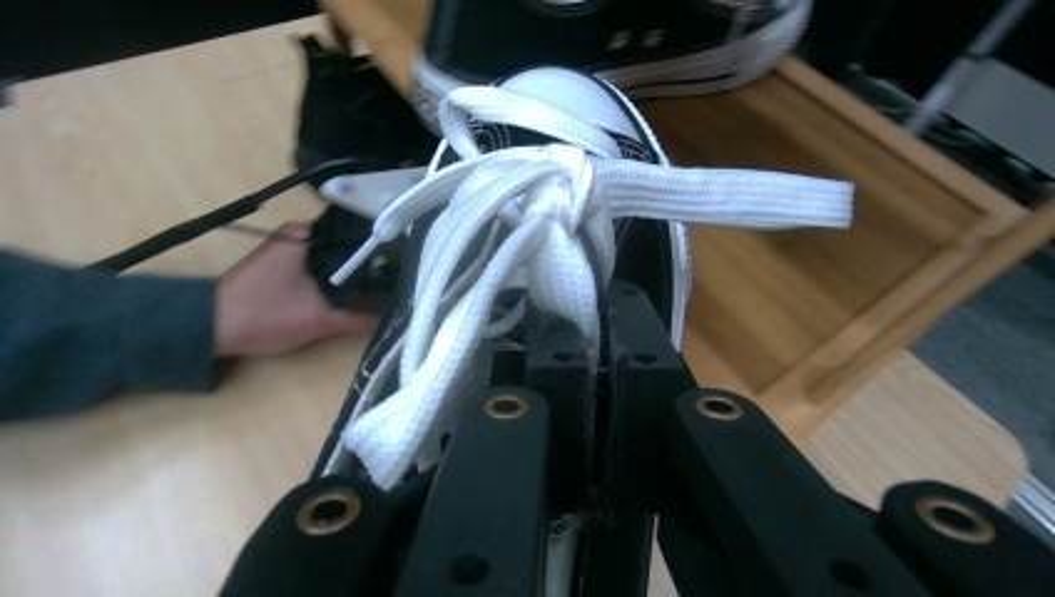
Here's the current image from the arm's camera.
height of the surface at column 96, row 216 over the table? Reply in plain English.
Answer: Its height is 0.000 m.
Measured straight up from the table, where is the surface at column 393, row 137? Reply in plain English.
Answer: It's 0.125 m up.
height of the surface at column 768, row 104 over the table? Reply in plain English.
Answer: It's 0.185 m up.
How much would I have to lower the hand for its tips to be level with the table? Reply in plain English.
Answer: The drop is 0.263 m.
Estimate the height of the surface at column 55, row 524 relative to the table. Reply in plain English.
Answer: Its height is 0.000 m.
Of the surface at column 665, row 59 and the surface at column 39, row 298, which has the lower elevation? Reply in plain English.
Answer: The surface at column 39, row 298 is lower.
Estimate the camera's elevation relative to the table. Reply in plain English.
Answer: It's 0.356 m up.
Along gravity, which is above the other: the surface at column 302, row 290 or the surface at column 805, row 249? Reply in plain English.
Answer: The surface at column 805, row 249 is higher.
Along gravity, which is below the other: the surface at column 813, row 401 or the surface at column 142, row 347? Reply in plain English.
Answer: The surface at column 142, row 347 is lower.
